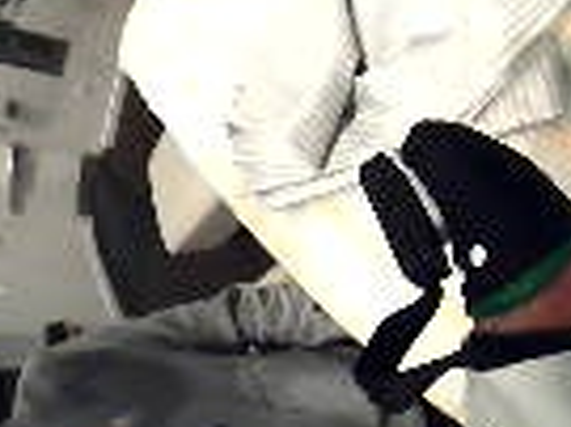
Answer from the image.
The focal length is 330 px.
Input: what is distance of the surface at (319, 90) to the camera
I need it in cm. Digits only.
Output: 19.3
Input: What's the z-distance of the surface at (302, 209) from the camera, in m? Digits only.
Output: 0.293
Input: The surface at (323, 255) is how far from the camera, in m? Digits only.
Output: 0.283
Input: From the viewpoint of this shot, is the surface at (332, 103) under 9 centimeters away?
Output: no
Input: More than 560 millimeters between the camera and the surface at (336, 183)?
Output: no
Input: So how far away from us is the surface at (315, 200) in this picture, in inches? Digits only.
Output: 11.1
